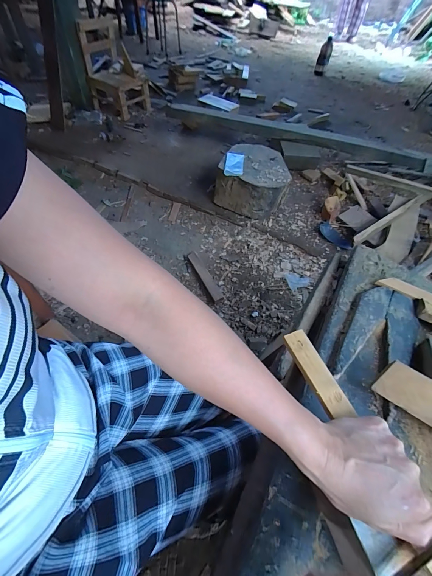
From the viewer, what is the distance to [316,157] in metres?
1.73

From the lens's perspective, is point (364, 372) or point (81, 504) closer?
point (81, 504)

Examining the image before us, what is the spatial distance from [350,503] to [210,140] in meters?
2.17

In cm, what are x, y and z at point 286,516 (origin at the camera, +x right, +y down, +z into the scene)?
(8.0, 25.5, 31.8)

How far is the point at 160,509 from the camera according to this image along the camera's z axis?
0.39m

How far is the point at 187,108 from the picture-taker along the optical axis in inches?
72.24

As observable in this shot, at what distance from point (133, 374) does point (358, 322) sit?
1.279 ft

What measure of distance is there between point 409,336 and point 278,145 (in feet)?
5.82

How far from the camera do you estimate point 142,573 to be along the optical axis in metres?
0.73

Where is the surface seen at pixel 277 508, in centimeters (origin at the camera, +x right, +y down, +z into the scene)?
(7.0, 24.9, 32.3)

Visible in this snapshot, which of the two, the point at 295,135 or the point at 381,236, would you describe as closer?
the point at 381,236

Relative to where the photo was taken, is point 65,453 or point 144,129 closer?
point 65,453

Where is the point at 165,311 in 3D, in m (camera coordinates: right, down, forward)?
(-0.040, 0.018, 0.224)

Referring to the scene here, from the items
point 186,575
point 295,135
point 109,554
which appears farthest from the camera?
point 295,135

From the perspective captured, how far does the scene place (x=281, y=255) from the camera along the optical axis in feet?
4.56

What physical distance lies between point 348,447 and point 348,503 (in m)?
0.04

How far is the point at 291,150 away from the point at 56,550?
201.9 cm

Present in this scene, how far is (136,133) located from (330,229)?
59.88 inches

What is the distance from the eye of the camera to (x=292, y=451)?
256mm

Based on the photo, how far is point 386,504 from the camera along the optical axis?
0.796 ft

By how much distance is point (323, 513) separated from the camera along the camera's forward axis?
1.054 feet

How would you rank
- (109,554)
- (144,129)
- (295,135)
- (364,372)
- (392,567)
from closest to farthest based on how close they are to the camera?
1. (392,567)
2. (109,554)
3. (364,372)
4. (295,135)
5. (144,129)

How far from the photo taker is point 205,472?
1.402ft
